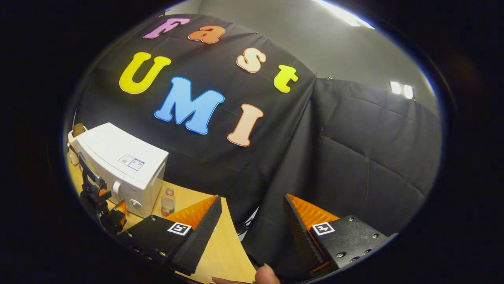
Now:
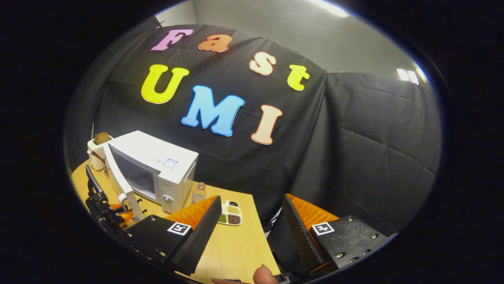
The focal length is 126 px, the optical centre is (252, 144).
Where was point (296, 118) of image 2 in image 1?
[277, 120]
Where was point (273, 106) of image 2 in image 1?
[254, 106]
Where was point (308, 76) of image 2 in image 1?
[296, 79]
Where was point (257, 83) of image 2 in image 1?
[241, 80]
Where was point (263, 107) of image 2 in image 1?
[243, 106]
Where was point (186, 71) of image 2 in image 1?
[168, 61]
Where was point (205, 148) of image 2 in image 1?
[177, 146]
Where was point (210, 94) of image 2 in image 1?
[189, 88]
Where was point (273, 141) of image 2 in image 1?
[250, 143]
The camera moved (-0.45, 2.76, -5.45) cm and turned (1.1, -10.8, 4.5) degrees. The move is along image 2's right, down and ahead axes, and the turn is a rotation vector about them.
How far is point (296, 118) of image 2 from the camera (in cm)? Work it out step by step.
Match in image 1: (277, 120)
Lens distortion: too large to triangulate
Depth ≈ 85.8 cm
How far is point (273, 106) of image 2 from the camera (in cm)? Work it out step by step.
Match in image 1: (254, 106)
Lens distortion: too large to triangulate
Depth ≈ 79.6 cm
